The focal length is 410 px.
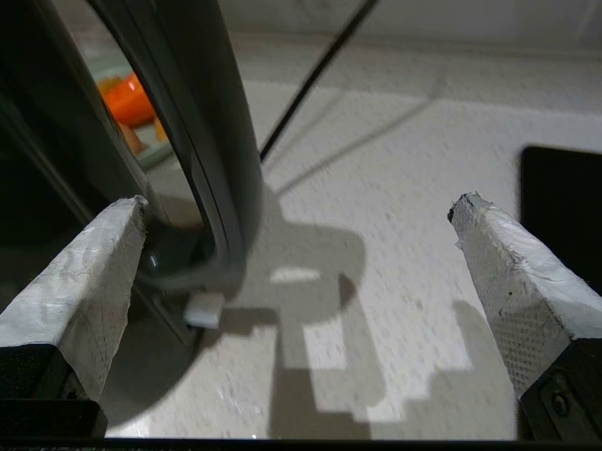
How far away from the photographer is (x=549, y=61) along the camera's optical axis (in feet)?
1.164

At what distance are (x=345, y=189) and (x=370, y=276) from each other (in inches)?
3.35

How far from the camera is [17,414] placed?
5.8 centimetres

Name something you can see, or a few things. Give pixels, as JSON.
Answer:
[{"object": "handle", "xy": [212, 156]}]

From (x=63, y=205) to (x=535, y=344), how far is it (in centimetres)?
13.8

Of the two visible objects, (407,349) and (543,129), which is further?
(543,129)

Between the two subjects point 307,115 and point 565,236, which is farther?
point 307,115

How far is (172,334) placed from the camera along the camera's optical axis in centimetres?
21.3

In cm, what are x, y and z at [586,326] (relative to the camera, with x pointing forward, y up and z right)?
(7.9, -1.9, 5.3)

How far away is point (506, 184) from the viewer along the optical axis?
32.9 centimetres

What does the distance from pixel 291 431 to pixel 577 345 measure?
0.186m

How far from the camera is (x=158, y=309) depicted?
7.55 inches

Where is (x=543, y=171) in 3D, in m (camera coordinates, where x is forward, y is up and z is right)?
(0.326, 0.041, 0.184)

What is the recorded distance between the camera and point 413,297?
274mm

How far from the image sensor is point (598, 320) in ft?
0.265

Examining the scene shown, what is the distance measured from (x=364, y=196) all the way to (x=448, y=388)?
0.505ft

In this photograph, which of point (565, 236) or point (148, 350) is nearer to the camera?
point (148, 350)

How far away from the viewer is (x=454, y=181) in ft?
1.099
